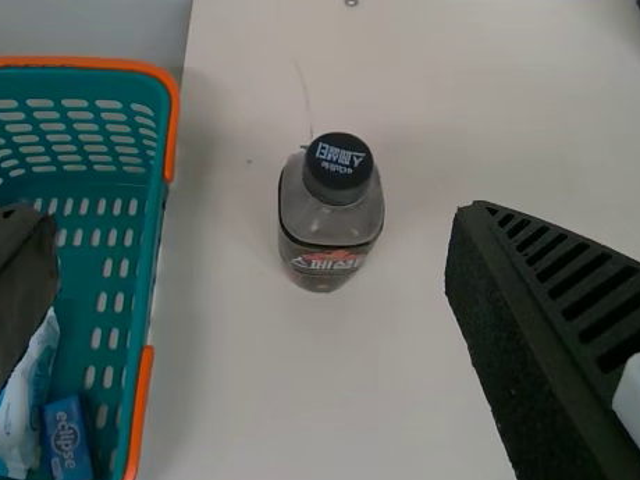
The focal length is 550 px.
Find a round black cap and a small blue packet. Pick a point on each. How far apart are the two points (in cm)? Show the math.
Round black cap: pixel (337, 171), depth ~ 30.0 cm
Small blue packet: pixel (68, 455), depth ~ 48.0 cm
Difference in the image plane ~ 33.8 cm
Depth difference = 48.0 - 30.0 = 18.0 cm
Total distance = sqrt(difference in the image plane**2 + depth difference**2) = sqrt(33.8**2 + 18.0**2) = 38.3 cm
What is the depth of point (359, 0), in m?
0.58
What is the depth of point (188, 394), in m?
0.40
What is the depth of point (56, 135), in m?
0.56
